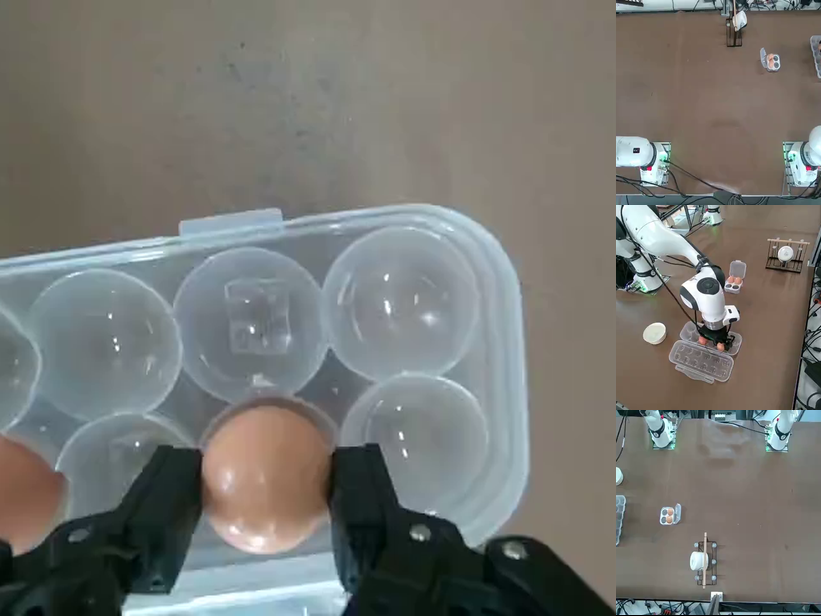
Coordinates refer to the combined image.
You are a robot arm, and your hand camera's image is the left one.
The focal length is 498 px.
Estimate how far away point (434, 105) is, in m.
0.174
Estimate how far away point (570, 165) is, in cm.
17.7
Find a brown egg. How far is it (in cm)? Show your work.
Position in the image: (266, 473)
Endpoints: (260, 553), (271, 403)
Apparent size = √((271 - 260)² + (553 - 403)²) = 150 px
Physical size ≈ 3.8 cm
Distance = focal length × physical size / apparent size = 498 × 3.8 / 150 = 12.6 cm
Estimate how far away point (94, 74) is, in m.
0.172
